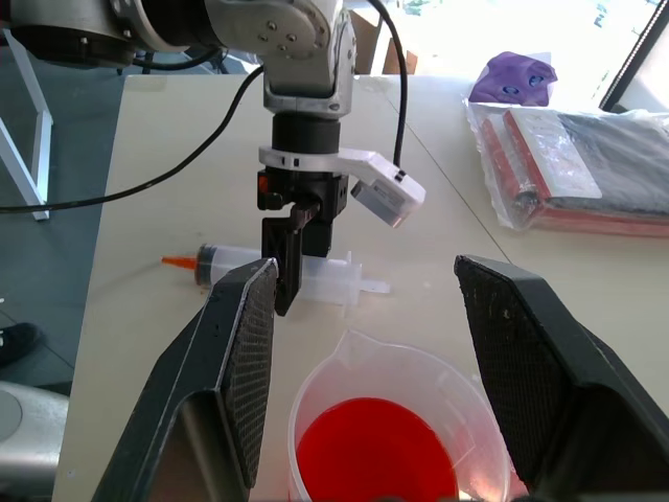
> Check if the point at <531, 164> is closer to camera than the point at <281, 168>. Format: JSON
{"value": false}
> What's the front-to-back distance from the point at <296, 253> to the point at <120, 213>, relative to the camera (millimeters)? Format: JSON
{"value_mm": 134}
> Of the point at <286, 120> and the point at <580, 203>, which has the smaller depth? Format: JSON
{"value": "point at <286, 120>"}
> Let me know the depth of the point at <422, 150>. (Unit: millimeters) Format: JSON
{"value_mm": 562}
